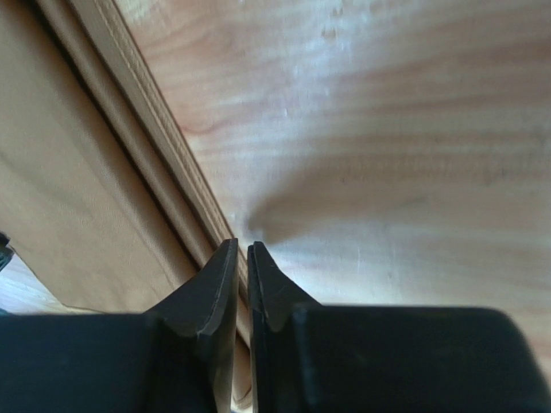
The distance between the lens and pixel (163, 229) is 0.173 meters.
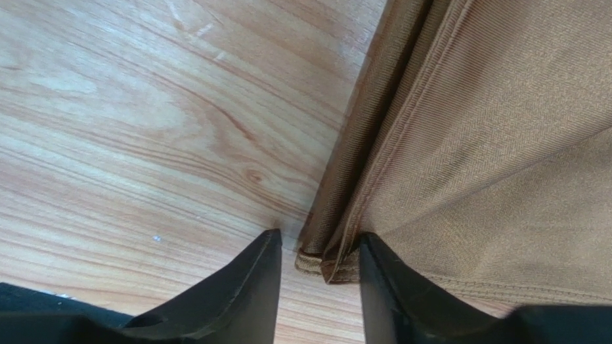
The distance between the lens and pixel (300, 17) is 0.120 meters.
